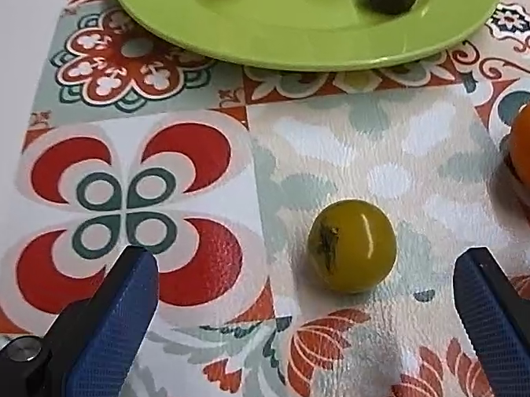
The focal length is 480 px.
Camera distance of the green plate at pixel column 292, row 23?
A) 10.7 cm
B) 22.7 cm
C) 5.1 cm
B)
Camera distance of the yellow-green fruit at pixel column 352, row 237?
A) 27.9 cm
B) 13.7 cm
B)
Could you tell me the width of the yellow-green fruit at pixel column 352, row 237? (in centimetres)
2.7 cm.
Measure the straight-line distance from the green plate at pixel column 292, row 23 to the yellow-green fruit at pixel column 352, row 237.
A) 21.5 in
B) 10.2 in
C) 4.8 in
C)
